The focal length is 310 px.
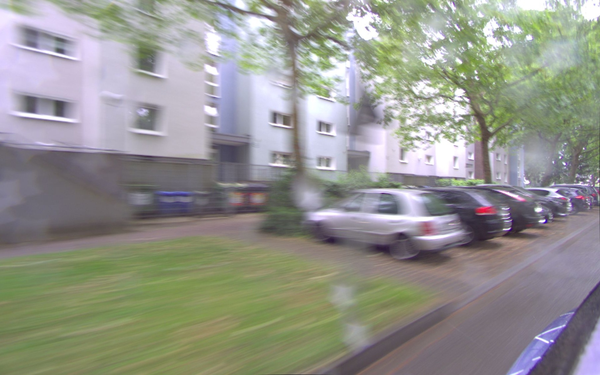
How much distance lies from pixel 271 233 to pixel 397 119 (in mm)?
23908

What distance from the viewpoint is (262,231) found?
8.78 metres

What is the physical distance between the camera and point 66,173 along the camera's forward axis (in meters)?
8.31

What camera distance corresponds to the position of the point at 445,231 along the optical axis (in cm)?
603

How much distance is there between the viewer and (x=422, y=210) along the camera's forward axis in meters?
6.04

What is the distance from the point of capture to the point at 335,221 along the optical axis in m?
7.49

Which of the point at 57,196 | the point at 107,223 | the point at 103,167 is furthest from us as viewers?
the point at 103,167

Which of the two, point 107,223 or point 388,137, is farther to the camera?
point 388,137

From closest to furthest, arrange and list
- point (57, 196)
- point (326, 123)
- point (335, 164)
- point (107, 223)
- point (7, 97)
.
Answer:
1. point (57, 196)
2. point (107, 223)
3. point (7, 97)
4. point (335, 164)
5. point (326, 123)

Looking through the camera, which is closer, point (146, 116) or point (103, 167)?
point (103, 167)

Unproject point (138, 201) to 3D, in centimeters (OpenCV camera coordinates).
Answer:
(-618, 65, 1216)

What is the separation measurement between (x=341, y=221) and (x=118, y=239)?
17.9 ft

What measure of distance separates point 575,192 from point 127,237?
2173 cm

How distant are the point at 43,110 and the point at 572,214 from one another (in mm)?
25803

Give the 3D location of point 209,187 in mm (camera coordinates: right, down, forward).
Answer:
(-4208, 194, 15121)

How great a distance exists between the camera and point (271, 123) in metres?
21.3

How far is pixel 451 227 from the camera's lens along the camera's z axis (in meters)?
6.23

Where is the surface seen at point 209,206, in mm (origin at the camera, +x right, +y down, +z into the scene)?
(-4200, 1039, 15081)

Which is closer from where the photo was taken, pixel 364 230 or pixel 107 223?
pixel 364 230

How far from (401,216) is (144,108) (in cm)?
1372

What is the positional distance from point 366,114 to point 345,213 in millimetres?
3749

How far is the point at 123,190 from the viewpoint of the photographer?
34.6 feet

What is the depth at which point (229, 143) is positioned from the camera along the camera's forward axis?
21052 mm
